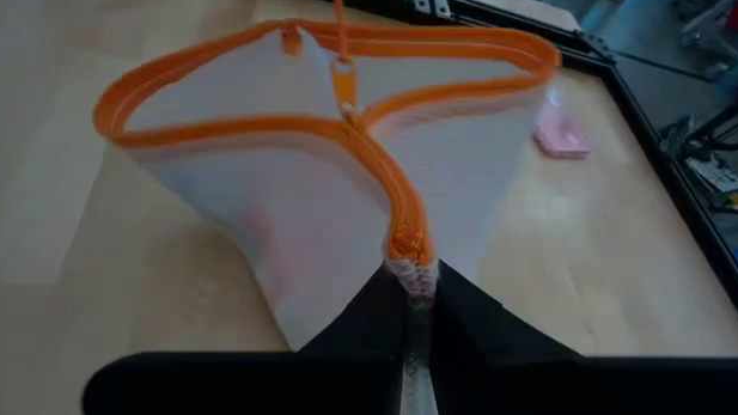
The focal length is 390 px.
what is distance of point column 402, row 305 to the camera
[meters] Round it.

Approximately 0.07 m.

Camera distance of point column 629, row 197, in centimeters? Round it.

Approximately 45 cm.

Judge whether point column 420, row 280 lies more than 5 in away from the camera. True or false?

False.

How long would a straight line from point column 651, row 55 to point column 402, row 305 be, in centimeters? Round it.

Approximately 407 cm.

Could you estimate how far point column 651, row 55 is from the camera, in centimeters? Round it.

Approximately 315 cm.

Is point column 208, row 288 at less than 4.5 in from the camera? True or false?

False.

